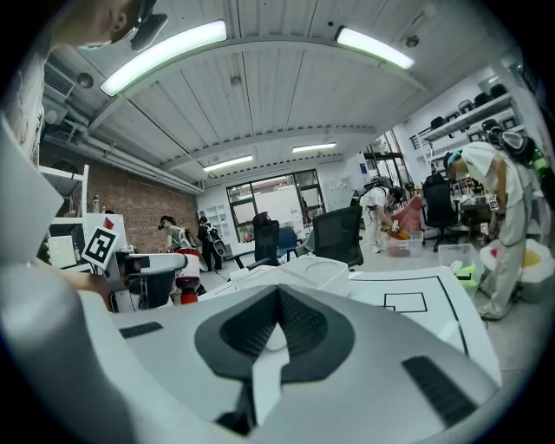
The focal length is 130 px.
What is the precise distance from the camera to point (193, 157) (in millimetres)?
2554

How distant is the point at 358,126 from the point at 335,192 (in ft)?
7.115

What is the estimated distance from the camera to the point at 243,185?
4.153m

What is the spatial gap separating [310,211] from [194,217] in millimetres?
3737

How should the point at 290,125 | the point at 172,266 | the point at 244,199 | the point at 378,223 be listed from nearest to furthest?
the point at 172,266 → the point at 378,223 → the point at 290,125 → the point at 244,199

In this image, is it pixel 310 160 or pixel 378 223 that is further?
pixel 310 160

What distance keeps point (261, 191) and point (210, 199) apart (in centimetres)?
172.2

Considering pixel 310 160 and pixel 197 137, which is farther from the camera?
pixel 310 160

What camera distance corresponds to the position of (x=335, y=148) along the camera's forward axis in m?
3.839

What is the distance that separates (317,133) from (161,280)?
354.8 centimetres

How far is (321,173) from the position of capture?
4249 millimetres

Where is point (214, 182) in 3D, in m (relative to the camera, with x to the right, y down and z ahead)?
(-2.106, -1.204, 4.054)

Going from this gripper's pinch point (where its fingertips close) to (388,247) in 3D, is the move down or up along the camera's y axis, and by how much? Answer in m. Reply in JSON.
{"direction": "down", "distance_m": 0.476}

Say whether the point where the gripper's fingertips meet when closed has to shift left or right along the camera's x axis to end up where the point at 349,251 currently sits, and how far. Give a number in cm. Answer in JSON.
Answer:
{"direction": "right", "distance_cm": 73.0}

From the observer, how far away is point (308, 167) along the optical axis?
4252mm

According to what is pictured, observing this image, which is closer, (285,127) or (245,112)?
(245,112)

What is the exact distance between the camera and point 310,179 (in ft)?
13.981

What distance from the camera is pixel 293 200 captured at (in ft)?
13.909

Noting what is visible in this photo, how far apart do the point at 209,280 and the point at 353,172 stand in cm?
549.9

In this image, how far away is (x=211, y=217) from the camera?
4016 millimetres

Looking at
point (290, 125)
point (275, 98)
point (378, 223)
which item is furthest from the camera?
point (290, 125)

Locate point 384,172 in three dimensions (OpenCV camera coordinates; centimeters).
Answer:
(428.3, -186.4, 425.0)

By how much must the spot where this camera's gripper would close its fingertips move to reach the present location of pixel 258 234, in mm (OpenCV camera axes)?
(-231, 149, 1526)

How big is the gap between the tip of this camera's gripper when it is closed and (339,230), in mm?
1220

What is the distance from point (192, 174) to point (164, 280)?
434.8 cm

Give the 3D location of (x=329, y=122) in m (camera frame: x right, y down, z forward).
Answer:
(1.247, -2.293, 2.607)

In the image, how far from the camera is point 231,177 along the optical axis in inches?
161.81
